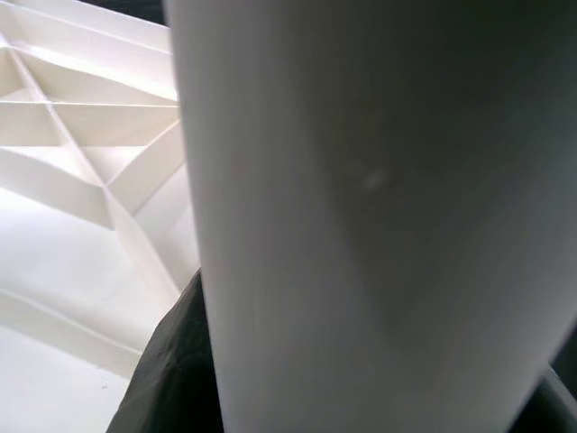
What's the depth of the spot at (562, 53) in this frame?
The spot at (562, 53) appears at a camera distance of 51 millimeters.

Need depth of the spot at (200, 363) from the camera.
The distance between the lens and the spot at (200, 363) is 62 millimeters.

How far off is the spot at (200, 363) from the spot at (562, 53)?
Measured point to point, the spot at (562, 53) and the spot at (200, 363) are 72 millimeters apart.

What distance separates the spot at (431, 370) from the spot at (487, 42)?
The 3D distance between the spot at (431, 370) and the spot at (487, 42) comes to 50 millimeters.

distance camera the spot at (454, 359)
Relative to the camera, the spot at (454, 359) sits at a depth of 60 millimeters.

